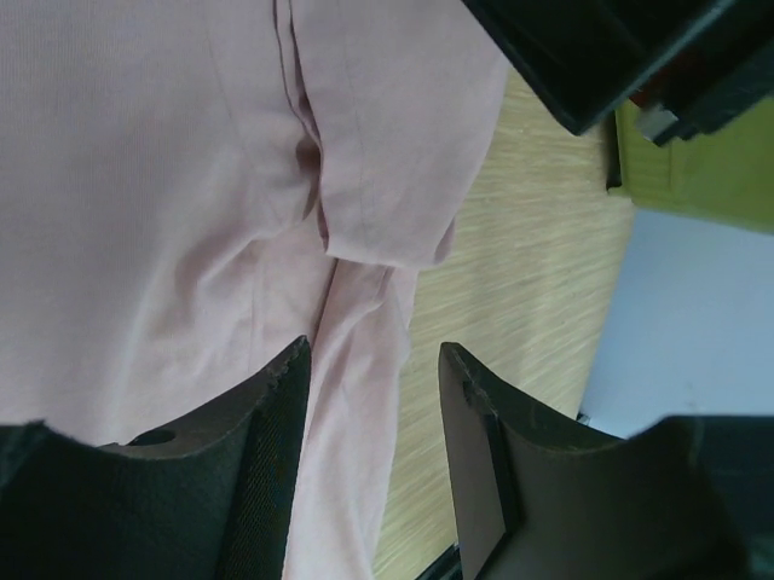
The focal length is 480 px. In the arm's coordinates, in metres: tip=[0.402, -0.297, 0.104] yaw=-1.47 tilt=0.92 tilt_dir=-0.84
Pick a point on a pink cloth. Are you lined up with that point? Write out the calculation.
Pink cloth: at (235, 175)
Going straight down, the gripper lands at: (239, 285)
Offset right in the picture ≈ 0.001 m
Offset up in the picture ≈ 0.046 m
Picture right, in the arm's axes = (cos(yaw), sin(yaw)) = (cos(-1.47), sin(-1.47)) = (0.101, -0.995)
Picture up, in the arm's axes = (-sin(yaw), cos(yaw)) = (0.995, 0.101)
Move = offset right × picture right + offset up × picture up = 0.001 × (0.101, -0.995) + 0.046 × (0.995, 0.101) = (0.046, 0.004) m
Target = tip + move = (0.402, -0.297) + (0.046, 0.004) = (0.448, -0.293) m
Distance to move = √(0.046² + 0.004²) = 0.046 m
Lined up (within 0.02 m)? 0.046 ≥ 0.02, so no
